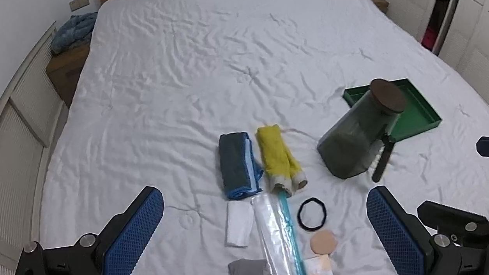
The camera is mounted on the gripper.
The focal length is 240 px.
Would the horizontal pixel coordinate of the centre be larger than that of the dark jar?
no
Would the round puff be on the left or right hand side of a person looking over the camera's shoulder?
right
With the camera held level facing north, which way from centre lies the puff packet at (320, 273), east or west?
east
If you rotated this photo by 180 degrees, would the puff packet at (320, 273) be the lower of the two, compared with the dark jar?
no
